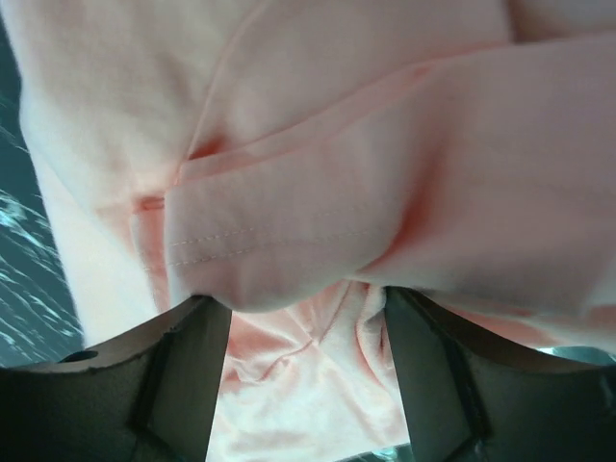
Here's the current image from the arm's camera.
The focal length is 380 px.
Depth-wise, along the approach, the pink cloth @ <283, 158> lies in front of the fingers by 11 mm.
